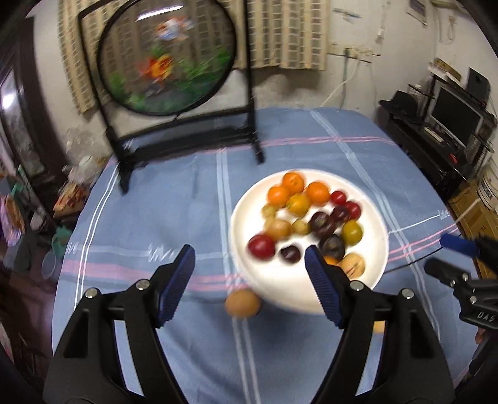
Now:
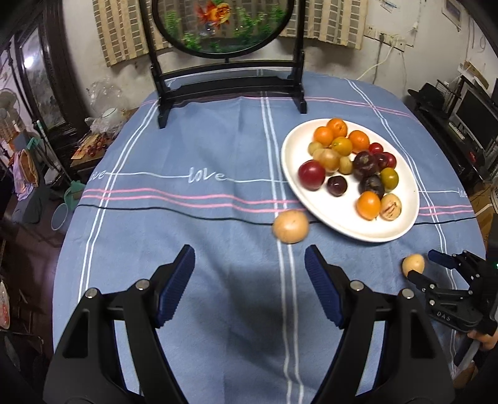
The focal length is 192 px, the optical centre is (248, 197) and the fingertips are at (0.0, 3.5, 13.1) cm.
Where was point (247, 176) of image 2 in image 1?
[201, 250]
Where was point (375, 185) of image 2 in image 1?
[334, 247]
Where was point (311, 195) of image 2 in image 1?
[262, 268]
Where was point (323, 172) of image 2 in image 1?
[273, 245]
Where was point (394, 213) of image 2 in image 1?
[355, 275]
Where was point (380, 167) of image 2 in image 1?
[341, 222]
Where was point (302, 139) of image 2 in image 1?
[255, 201]
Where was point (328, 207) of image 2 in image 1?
[281, 279]
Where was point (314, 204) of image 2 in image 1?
[266, 279]
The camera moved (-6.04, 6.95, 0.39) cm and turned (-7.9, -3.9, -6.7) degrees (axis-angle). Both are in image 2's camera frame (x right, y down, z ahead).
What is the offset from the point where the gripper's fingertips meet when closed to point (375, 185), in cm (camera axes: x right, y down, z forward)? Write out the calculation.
In image 1: (334, 247)
Lens distortion: too large to triangulate
Depth by eye ≈ 24.5 cm
Right of the camera ≈ 19.2 cm
Down from the camera ≈ -1.7 cm
Offset = (right, down, depth) − fingertips = (19.2, -1.7, 24.5) − (0.0, 3.5, 13.1) = (19.2, -5.2, 11.4) cm
Between the fingers? no
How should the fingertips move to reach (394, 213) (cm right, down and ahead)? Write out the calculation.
In image 1: (355, 275)
Lens distortion: too large to triangulate
Depth by eye ≈ 21.7 cm
Right of the camera ≈ 21.0 cm
Down from the camera ≈ 2.5 cm
Offset = (right, down, depth) − fingertips = (21.0, 2.5, 21.7) − (0.0, 3.5, 13.1) = (21.0, -1.0, 8.6) cm
Between the fingers? no
